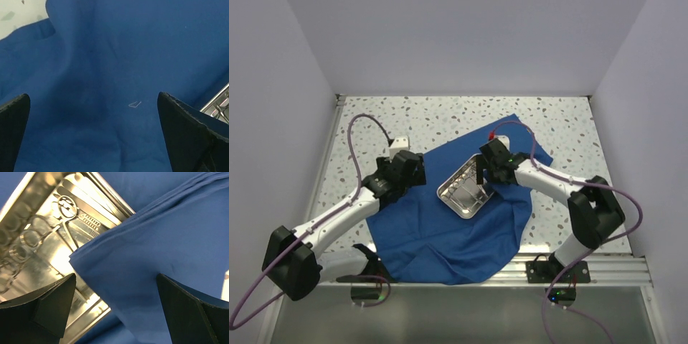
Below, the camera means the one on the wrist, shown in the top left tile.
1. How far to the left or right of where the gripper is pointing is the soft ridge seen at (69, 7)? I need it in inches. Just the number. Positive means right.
-0.9
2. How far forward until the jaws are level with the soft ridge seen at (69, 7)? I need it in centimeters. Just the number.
8.2
